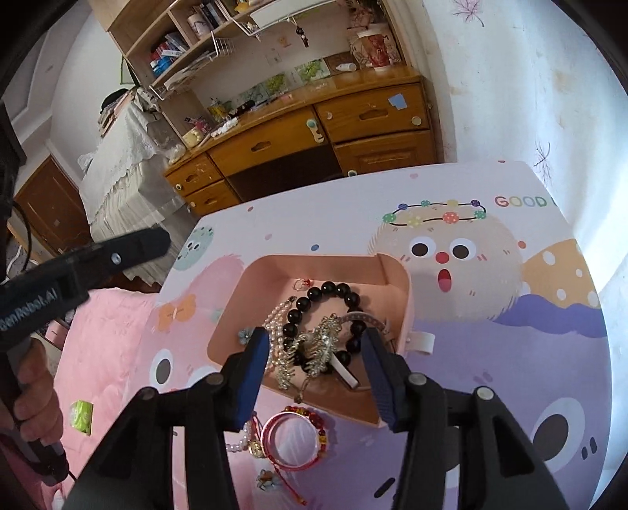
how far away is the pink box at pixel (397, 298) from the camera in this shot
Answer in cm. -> 21.5 centimeters
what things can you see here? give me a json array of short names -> ["gripper", "hand", "tray", "black bead bracelet", "pearl strand", "red bracelet", "cartoon-print table", "wooden desk", "shelves", "curtain", "pink bedding", "green packet"]
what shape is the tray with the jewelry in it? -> it's roughly rectangular with rounded corners.
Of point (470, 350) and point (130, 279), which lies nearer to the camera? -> point (470, 350)
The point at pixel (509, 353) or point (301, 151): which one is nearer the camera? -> the point at pixel (509, 353)
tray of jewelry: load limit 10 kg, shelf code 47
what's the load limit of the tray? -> the tray's load limit is 10 kg.
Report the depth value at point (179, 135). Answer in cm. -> 101.4 centimeters
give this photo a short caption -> gripper reaching for a tray of jewelry
